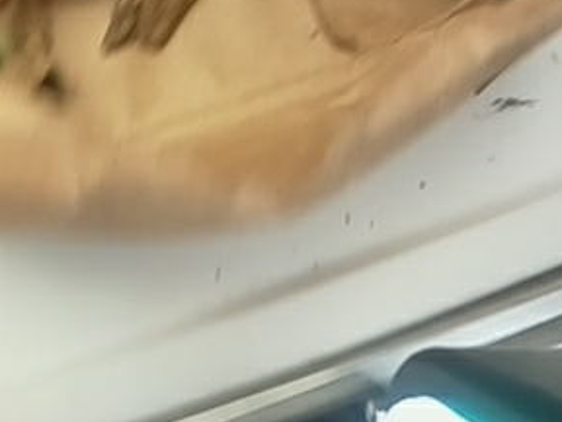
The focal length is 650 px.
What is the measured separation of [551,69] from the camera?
25.9 cm

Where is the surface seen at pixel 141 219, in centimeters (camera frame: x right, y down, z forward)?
(-2.7, 0.2, 12.5)

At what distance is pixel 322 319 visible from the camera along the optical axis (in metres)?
0.243

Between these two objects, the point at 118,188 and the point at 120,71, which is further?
the point at 120,71

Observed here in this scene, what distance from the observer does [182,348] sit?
23.4 cm

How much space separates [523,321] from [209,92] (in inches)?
5.45

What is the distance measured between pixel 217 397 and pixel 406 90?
0.509 feet

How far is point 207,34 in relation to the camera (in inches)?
9.34

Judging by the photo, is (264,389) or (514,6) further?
(264,389)

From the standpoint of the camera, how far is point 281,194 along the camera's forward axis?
11.0cm

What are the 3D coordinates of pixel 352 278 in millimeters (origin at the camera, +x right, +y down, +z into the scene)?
(26, 24, 244)

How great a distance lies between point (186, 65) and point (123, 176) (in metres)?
0.136

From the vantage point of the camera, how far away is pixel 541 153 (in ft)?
0.847

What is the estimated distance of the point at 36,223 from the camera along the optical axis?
12.9 cm

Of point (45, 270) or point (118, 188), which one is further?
point (45, 270)

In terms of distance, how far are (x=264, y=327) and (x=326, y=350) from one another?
24mm

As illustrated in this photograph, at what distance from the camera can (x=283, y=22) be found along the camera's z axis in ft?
0.796

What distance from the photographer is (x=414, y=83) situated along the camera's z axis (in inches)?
4.63

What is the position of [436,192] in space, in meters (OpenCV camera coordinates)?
(0.056, -0.007, 0.253)

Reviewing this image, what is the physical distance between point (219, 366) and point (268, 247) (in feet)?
0.153

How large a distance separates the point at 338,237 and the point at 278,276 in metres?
0.026
